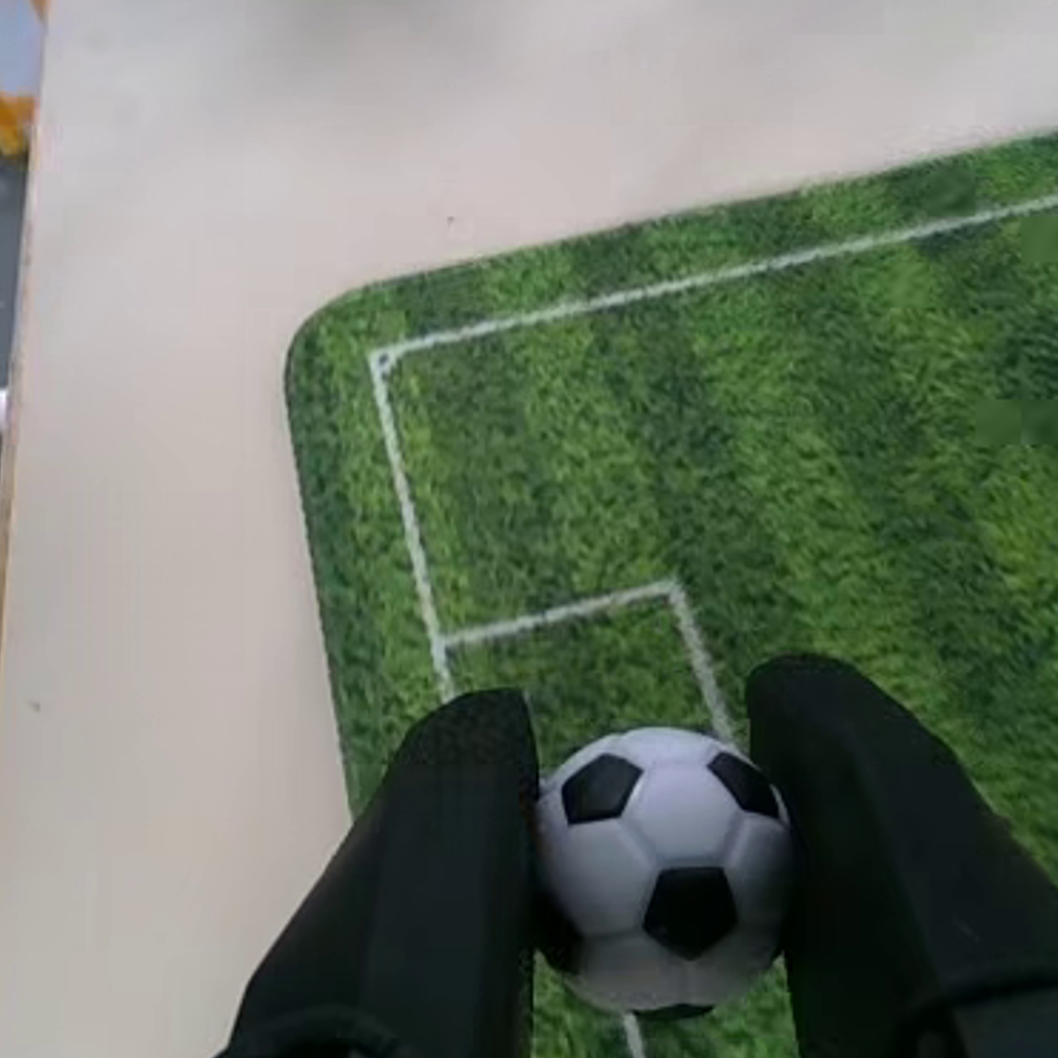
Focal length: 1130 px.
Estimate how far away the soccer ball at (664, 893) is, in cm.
8.3
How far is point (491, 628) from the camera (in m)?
0.142
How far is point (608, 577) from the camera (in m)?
0.145
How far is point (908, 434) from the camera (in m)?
0.151
